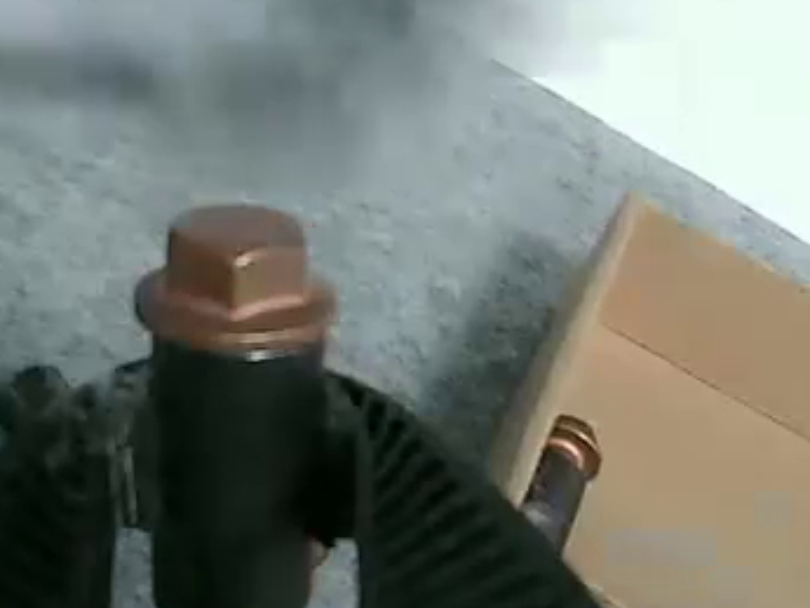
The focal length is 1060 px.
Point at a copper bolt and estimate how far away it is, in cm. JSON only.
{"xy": [235, 282], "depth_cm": 9.7}
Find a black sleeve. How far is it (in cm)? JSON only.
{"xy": [231, 508], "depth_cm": 10.5}
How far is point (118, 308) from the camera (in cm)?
28.5
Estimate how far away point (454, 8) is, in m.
0.494
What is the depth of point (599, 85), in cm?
47.1
